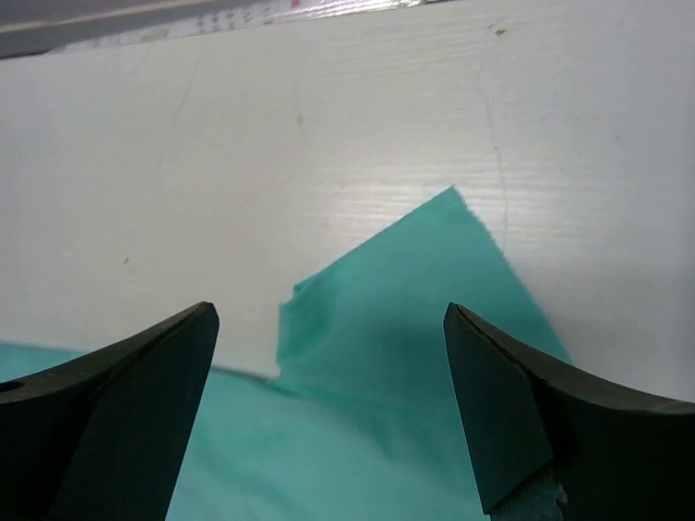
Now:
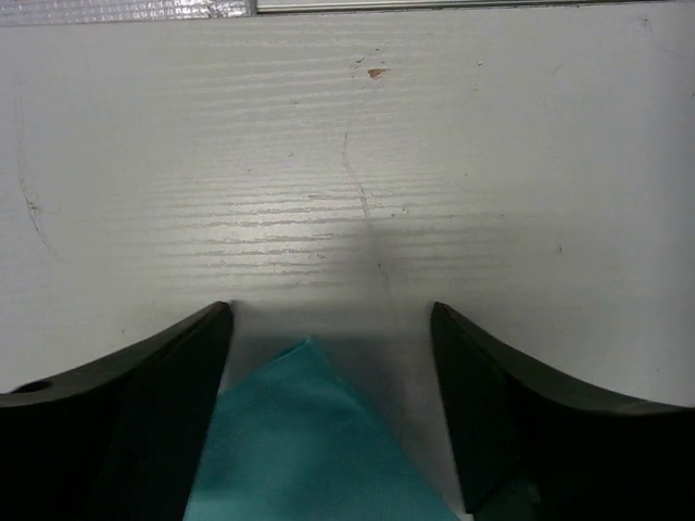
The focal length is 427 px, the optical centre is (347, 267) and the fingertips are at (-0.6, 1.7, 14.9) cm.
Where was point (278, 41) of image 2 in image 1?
[439, 18]
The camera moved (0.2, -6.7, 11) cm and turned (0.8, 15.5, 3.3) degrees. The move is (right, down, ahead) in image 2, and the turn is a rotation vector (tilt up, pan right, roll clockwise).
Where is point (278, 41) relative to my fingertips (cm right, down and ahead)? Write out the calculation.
Match in image 1: (439, 18)
Lens distortion: small, but the shift is too small to rely on once the turn is undone
Estimated depth ~ 14.9 cm
Right of the camera = (x - centre x) * depth / focal length = (278 - 347) * 14.9 / 427 = -2.4 cm
Down from the camera = (y - centre y) * depth / focal length = (41 - 267) * 14.9 / 427 = -7.9 cm
Offset = (right, down, depth) - fingertips = (-2.4, -7.9, 14.9) - (-0.6, 1.7, 14.9) = (-1.8, -9.6, 0.0) cm
Between the fingers? no
